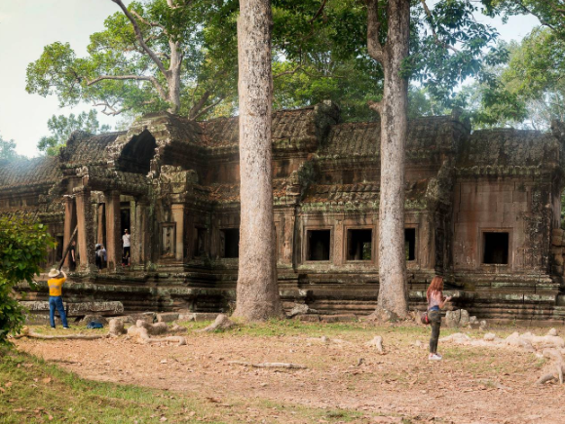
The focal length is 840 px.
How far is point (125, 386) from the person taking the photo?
896 centimetres

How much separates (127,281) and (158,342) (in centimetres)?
851

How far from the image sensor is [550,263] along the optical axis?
20820 mm

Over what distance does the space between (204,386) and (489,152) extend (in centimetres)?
1384

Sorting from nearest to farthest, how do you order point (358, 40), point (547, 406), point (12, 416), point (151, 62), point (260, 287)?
point (12, 416) < point (547, 406) < point (260, 287) < point (358, 40) < point (151, 62)

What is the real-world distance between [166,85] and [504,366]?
2703 centimetres

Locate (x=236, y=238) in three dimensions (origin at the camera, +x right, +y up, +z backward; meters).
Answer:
(-1.28, -0.73, -23.31)

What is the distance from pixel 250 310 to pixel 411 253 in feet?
29.6

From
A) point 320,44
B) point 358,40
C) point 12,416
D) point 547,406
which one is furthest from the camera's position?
point 320,44

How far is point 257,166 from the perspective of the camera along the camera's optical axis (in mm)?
15936

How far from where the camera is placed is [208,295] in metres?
20.1

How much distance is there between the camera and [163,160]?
22411mm

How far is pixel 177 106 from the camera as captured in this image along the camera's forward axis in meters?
30.2

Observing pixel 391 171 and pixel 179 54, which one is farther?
pixel 179 54

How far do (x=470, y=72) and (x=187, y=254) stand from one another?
8.27 metres

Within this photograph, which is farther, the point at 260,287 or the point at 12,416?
the point at 260,287

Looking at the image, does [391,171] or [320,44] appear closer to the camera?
[391,171]

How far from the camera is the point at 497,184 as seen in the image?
69.0ft

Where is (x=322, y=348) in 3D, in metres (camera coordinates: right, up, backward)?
(0.60, -2.02, -12.46)

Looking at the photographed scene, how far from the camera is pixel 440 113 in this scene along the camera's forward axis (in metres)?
41.4

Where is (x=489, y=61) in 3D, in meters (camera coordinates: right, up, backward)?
(4.51, 3.27, -18.36)

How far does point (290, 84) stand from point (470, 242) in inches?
510

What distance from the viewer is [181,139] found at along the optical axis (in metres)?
22.7
